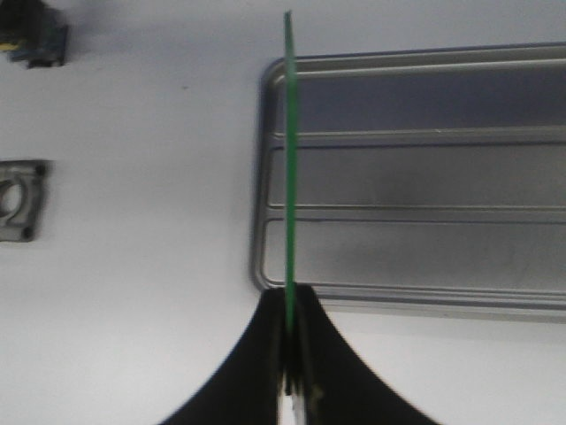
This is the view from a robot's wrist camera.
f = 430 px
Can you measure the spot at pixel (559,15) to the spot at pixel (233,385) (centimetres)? around 28 centimetres
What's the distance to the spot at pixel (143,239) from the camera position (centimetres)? around 27 centimetres
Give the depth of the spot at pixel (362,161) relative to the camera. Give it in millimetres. around 255 millimetres
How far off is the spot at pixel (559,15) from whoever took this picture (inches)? around 10 inches
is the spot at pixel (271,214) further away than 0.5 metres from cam no
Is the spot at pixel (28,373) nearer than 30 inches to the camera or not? yes
